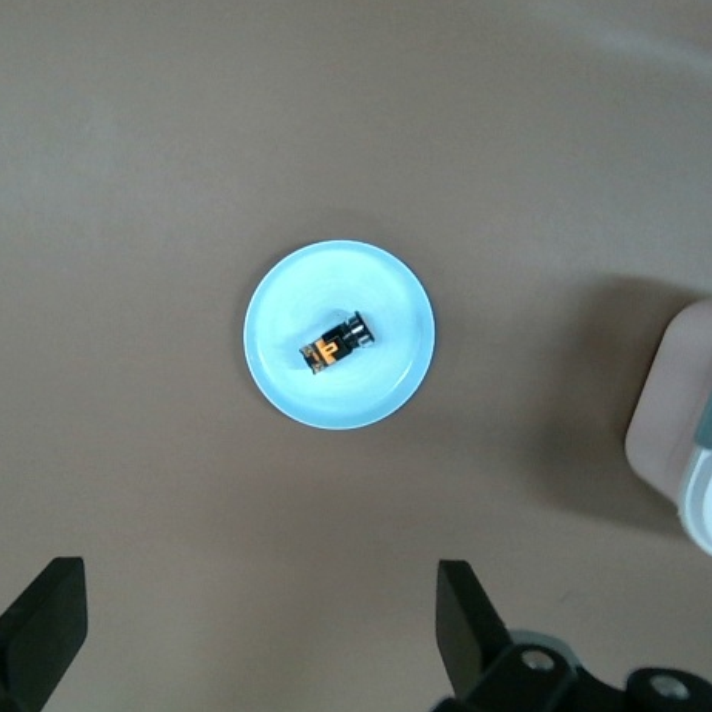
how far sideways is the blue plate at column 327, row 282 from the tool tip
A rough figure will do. 4 cm to the right
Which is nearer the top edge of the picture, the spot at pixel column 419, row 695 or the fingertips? the fingertips
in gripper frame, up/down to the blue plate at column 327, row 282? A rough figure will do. 11 cm up
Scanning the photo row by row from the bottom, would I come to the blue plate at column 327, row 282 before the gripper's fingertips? no
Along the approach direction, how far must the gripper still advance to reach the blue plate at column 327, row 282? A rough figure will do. 43 cm
